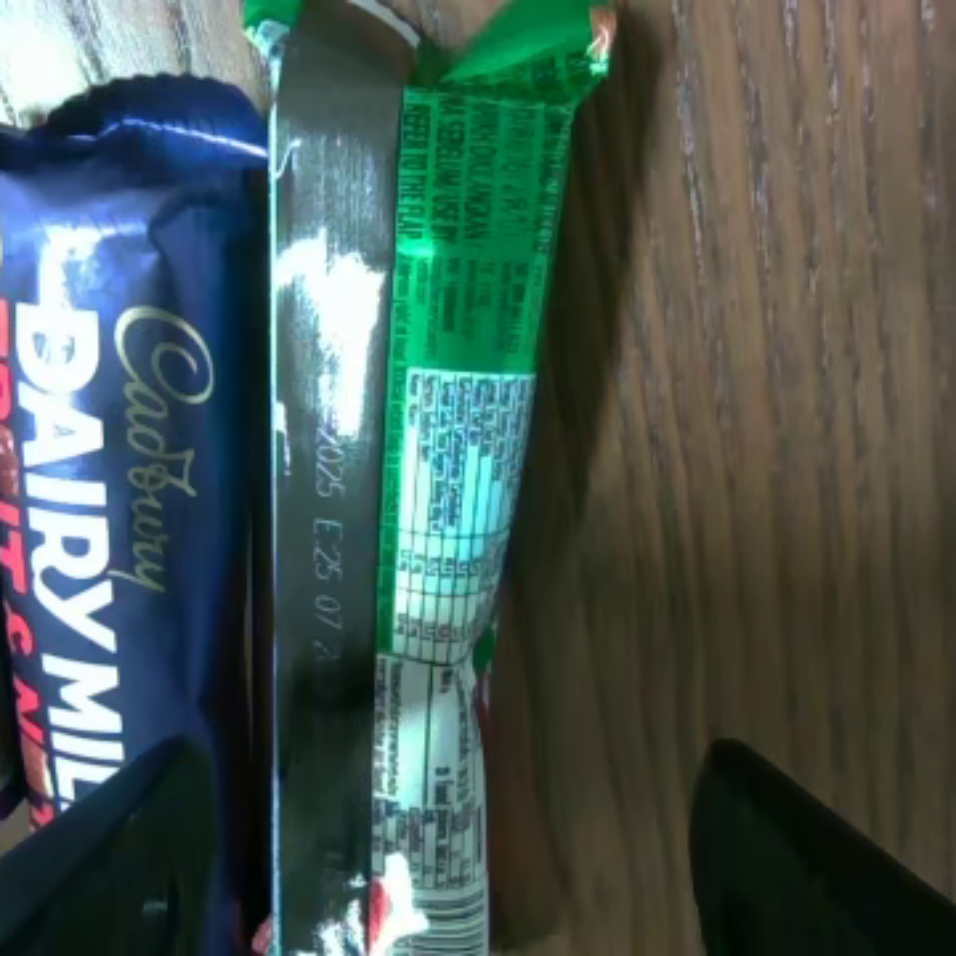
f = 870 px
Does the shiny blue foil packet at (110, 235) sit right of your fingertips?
No

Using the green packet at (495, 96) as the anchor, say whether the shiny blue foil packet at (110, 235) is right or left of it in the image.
Left

